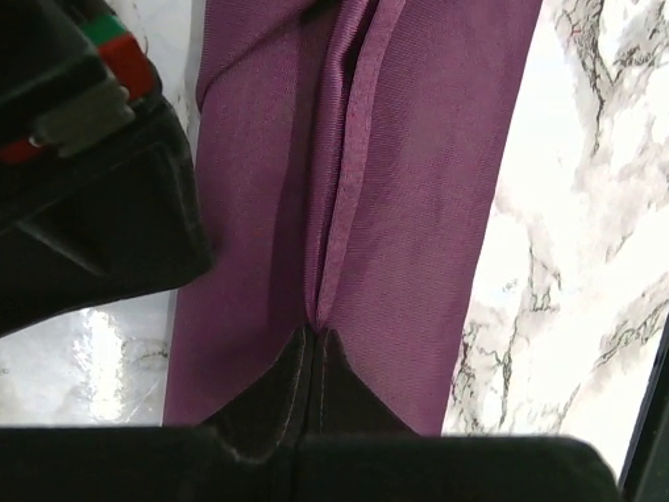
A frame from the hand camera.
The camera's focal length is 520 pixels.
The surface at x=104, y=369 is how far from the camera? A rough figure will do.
6 inches
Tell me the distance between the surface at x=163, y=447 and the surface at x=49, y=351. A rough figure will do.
5 inches
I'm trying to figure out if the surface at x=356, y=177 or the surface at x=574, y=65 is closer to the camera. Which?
The surface at x=356, y=177
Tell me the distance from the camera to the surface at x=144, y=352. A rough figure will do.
6 inches
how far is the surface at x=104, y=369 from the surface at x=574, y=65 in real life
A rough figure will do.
7 inches
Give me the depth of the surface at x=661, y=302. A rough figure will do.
9 inches
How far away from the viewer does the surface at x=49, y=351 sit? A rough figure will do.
6 inches
